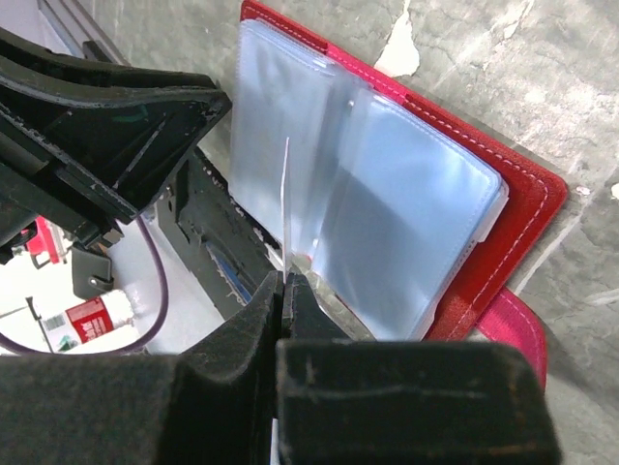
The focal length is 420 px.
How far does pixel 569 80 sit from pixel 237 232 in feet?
0.702

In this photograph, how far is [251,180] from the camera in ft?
0.723

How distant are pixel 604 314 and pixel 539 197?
0.122ft

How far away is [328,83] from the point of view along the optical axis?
157mm

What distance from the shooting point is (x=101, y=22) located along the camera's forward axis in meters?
0.370

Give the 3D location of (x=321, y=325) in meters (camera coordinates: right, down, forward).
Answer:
(0.003, 0.021, 0.093)

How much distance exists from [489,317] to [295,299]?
73 mm

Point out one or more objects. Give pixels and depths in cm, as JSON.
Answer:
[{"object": "open card holder", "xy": [531, 199], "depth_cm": 11.9}, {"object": "credit card", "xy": [285, 189], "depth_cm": 19.8}]

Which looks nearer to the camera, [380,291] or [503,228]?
[503,228]

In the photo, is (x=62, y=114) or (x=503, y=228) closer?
(x=503, y=228)

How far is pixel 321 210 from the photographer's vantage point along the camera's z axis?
189mm

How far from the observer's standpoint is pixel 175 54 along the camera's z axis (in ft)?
0.891

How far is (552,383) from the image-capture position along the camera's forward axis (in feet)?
0.445

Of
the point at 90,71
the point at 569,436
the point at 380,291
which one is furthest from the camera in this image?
the point at 90,71

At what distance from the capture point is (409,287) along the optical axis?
6.10 inches

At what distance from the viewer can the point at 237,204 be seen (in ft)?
0.889

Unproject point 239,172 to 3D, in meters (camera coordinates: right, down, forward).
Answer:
(-0.038, -0.032, 0.226)

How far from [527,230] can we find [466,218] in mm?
17
